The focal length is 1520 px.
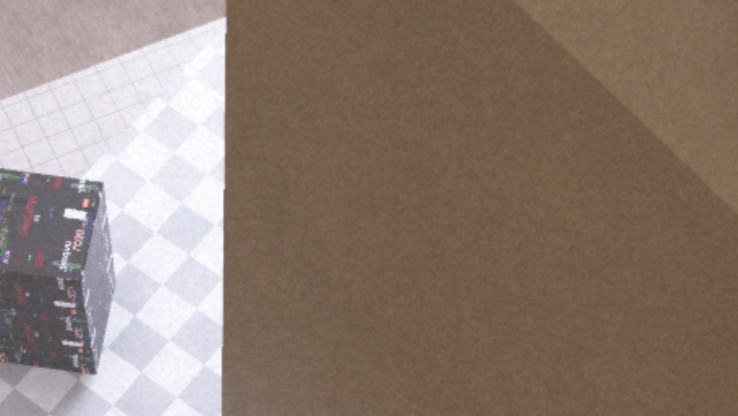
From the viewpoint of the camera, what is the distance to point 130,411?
91.7 centimetres

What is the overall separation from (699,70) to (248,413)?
1.484 feet

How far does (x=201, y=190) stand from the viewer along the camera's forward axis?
1.00 meters

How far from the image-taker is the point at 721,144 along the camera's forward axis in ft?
1.19

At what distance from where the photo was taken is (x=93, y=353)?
90.0 cm

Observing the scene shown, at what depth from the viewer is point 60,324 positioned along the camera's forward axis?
34.23 inches

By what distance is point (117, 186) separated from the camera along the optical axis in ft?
3.27

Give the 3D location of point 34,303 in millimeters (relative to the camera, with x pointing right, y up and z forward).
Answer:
(-189, -54, 850)

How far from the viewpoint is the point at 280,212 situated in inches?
23.03

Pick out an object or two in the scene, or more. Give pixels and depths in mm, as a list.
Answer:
- box (33, 267): 823 mm

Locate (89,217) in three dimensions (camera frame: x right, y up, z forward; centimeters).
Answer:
(-15.6, -0.5, 84.2)

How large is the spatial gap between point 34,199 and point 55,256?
1.53 inches

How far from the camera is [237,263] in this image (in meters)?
0.66
